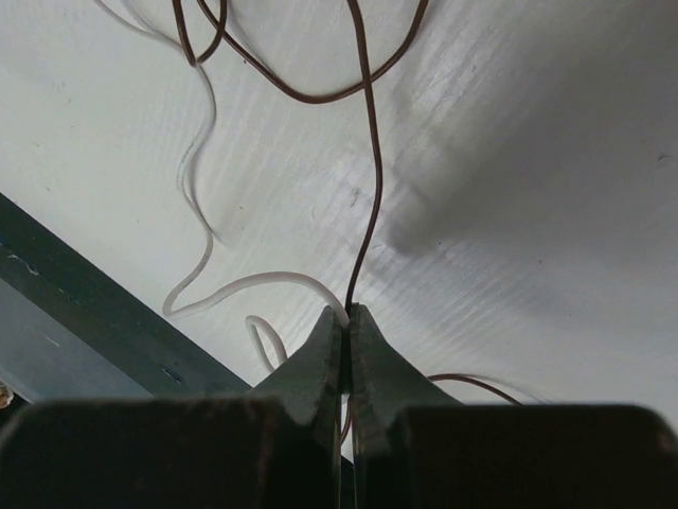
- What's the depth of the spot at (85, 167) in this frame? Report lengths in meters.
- approximately 0.213 m
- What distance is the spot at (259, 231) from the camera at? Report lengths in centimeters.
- approximately 18.3 cm
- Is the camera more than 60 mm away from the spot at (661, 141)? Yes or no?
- yes
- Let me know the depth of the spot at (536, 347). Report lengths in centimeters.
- approximately 15.1 cm
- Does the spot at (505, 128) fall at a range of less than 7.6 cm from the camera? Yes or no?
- no
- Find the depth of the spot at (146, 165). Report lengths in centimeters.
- approximately 19.1 cm
